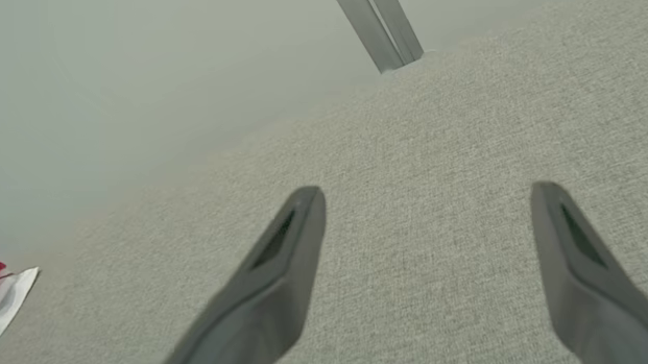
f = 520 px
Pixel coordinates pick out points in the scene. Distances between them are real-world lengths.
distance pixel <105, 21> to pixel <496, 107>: 66 cm
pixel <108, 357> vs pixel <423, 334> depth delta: 12 cm
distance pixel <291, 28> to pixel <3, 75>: 47 cm
